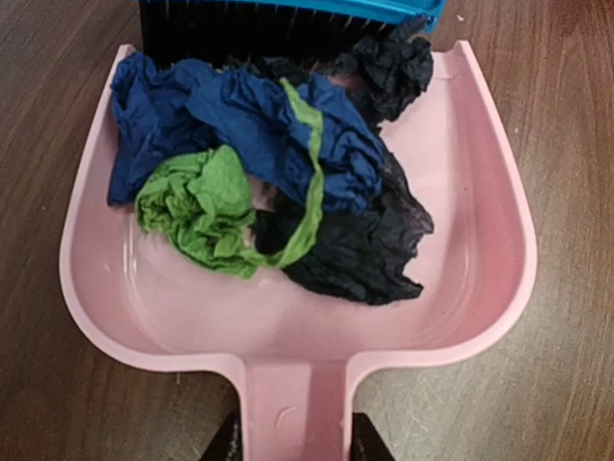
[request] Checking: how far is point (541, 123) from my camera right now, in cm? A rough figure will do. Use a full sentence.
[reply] The range from the camera to point (541, 123) is 15 centimeters.
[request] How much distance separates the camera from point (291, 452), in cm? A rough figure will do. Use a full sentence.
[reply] Point (291, 452) has a depth from the camera of 8 centimeters.
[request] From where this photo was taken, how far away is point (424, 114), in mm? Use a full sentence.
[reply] In camera coordinates, point (424, 114) has a depth of 144 millimeters.
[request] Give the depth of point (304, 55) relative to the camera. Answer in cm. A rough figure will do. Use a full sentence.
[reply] The distance from the camera to point (304, 55) is 14 centimeters.
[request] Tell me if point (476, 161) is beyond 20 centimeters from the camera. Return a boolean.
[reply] False
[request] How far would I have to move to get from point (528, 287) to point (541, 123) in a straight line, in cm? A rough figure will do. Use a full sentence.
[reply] The distance separating point (528, 287) and point (541, 123) is roughly 10 centimeters.
